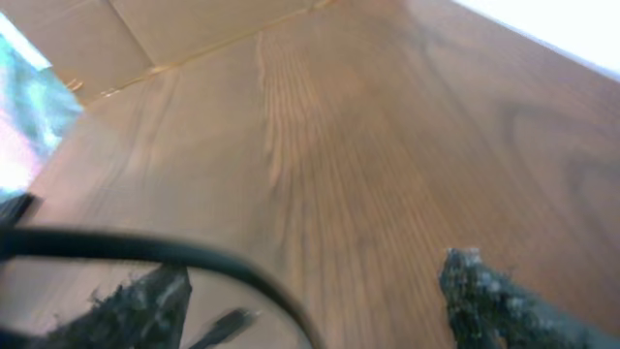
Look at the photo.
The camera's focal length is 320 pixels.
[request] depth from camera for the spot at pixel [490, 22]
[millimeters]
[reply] It's roughly 424 mm from the lens.
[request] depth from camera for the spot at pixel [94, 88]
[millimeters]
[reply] It's roughly 746 mm from the lens.
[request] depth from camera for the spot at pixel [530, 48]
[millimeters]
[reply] It's roughly 358 mm from the lens.
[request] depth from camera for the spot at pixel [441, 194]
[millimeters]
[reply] It's roughly 264 mm from the lens.
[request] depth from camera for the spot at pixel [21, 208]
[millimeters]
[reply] It's roughly 463 mm from the lens.
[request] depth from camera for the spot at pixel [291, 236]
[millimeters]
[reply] It's roughly 285 mm from the lens.
